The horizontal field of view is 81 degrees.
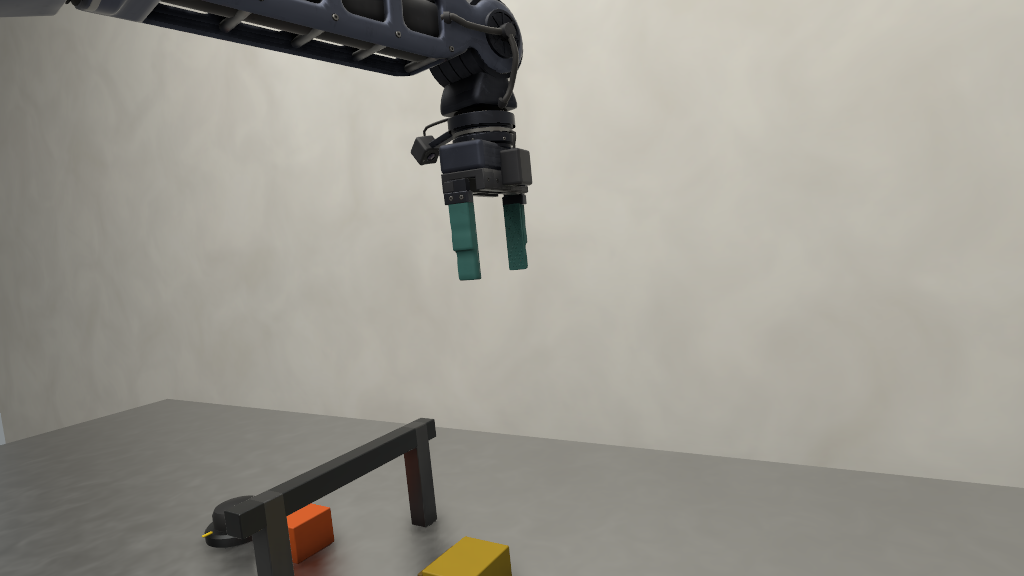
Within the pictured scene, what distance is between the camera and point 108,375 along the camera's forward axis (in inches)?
131.71

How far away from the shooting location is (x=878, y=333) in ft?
4.60

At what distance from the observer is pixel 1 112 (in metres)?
3.64

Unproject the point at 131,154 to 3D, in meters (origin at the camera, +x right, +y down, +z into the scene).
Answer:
(-1.875, -0.658, 2.952)

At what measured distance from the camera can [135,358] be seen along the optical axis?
10.403 ft

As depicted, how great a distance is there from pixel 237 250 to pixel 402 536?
2.06 meters

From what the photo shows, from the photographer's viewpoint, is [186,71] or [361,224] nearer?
[361,224]

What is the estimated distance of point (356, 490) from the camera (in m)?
1.11

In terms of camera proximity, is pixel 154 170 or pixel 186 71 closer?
pixel 186 71

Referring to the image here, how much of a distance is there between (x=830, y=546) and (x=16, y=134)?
179.06 inches

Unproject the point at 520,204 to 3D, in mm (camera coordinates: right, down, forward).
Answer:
(10, -94, 677)

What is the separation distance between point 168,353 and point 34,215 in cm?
148.1

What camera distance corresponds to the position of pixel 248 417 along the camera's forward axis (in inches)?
67.45

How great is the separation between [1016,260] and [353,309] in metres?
1.96

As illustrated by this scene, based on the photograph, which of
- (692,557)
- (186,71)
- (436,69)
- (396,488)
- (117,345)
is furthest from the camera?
(117,345)

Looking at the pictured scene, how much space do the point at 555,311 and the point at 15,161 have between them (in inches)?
145.70

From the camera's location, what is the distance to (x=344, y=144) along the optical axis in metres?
2.21

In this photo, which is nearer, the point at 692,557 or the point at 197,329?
the point at 692,557

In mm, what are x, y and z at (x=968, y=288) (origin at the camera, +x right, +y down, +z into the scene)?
(995, 1, 1305)

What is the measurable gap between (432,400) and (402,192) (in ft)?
2.44

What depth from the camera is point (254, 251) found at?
2.55m

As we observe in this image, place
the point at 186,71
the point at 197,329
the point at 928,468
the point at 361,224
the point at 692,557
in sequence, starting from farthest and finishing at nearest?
the point at 197,329 → the point at 186,71 → the point at 361,224 → the point at 928,468 → the point at 692,557

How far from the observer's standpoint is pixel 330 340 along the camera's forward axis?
7.790 feet
